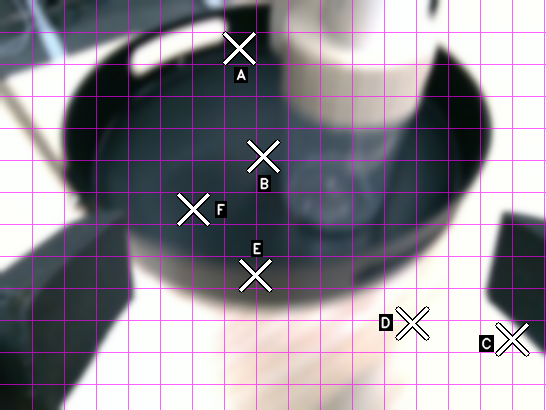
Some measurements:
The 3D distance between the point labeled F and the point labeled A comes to 18.0 cm.
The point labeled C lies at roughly 16.9 cm from the camera.
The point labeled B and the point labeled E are 11.0 cm apart.
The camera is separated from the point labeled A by 33.1 cm.
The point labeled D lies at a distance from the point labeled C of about 4.5 cm.
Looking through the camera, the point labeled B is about 25.0 cm away.
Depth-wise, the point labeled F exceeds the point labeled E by 6.3 cm.
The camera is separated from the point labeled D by 17.5 cm.
